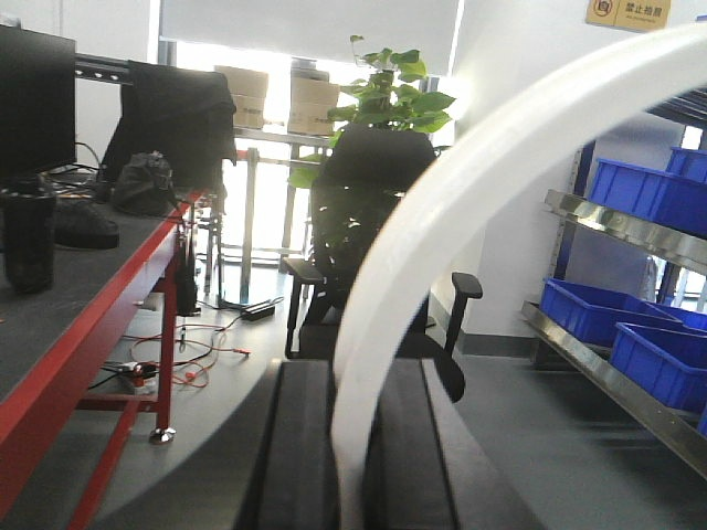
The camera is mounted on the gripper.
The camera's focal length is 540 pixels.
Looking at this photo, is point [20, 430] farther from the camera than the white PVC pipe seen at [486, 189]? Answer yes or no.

Yes.

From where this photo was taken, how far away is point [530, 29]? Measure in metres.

About 2.306 metres.

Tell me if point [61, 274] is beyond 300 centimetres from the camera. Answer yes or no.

No.

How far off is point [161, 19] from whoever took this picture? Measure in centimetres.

About 299.3 centimetres.

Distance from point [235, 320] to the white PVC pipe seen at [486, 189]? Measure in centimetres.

About 276.2 centimetres.

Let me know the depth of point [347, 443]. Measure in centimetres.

About 8.6 centimetres.

